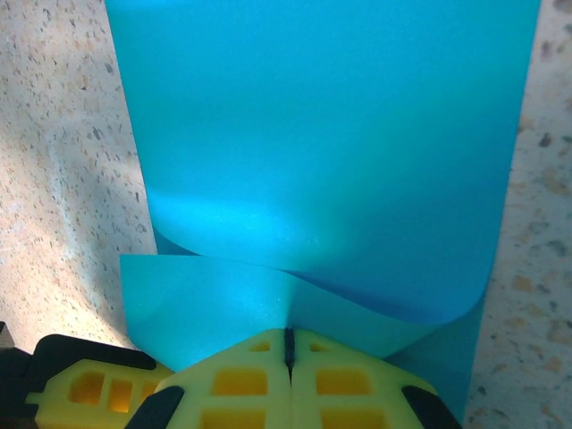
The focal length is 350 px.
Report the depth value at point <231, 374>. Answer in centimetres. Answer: 7.1 centimetres.
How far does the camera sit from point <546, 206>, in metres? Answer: 0.053 metres.
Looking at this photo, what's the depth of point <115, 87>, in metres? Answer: 0.112 metres.
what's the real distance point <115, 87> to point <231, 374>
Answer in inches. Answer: 3.7 inches.
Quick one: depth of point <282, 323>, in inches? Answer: 3.7 inches.
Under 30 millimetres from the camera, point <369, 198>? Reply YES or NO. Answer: NO.
